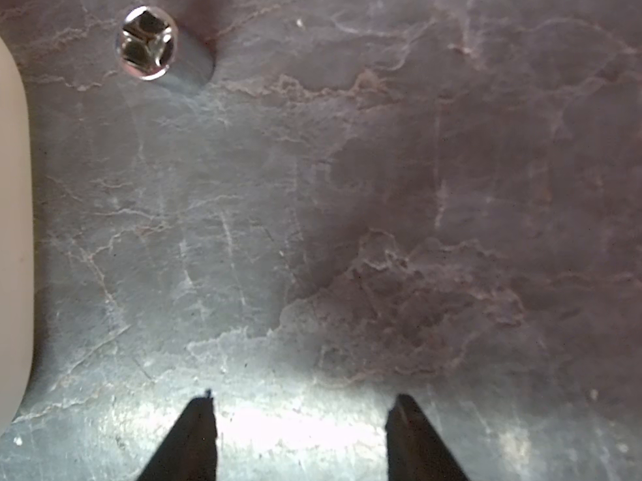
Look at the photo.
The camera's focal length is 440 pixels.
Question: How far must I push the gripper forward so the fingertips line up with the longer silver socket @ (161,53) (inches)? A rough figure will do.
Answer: approximately 2 in

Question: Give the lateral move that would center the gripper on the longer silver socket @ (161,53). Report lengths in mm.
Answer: 35 mm to the left

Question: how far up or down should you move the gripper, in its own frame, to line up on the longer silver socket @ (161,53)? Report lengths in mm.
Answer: 64 mm up

